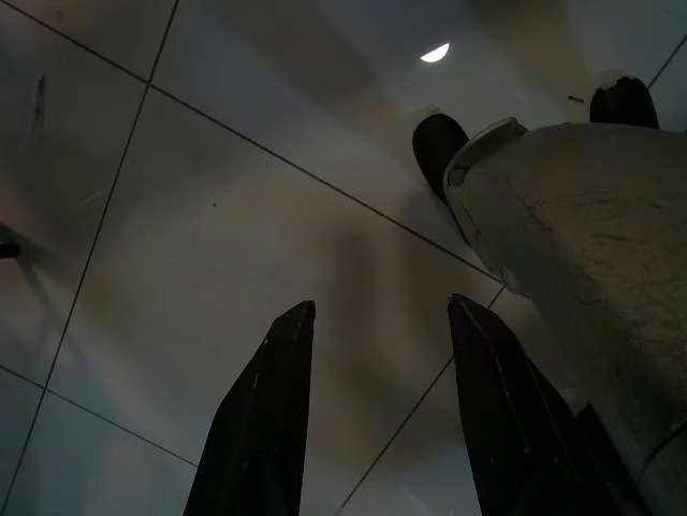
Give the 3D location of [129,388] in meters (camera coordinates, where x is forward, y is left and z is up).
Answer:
(0.778, 0.395, -0.225)

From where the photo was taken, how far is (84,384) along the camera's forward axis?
77.9 centimetres

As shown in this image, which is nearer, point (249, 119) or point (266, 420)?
point (266, 420)

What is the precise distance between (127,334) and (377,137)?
20.84 inches

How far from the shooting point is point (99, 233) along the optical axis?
2.214 feet

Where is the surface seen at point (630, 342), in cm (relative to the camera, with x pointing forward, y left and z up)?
(7.9, -5.0, -1.4)

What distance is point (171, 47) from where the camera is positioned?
0.569 m

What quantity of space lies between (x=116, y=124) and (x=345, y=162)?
0.320m

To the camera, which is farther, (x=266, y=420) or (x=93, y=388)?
(x=93, y=388)

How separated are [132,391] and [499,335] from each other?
0.835 m

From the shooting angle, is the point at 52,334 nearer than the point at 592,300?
No

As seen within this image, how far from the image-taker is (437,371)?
683mm

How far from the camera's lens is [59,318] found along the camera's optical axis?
2.421 feet

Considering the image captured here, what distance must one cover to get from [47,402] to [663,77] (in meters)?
1.073

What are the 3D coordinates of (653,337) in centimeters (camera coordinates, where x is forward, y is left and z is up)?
(7.6, -5.2, -1.3)

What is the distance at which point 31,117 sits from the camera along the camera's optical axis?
0.616 m

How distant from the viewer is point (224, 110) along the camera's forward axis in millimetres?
587

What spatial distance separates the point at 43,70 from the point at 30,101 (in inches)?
1.93

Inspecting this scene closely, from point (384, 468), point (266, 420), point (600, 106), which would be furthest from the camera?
point (384, 468)

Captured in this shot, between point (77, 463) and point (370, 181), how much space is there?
0.754 m

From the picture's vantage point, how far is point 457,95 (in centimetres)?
56.2

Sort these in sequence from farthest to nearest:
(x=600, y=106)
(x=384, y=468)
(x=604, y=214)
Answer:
(x=384, y=468) → (x=600, y=106) → (x=604, y=214)

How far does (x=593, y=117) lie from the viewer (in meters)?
0.556
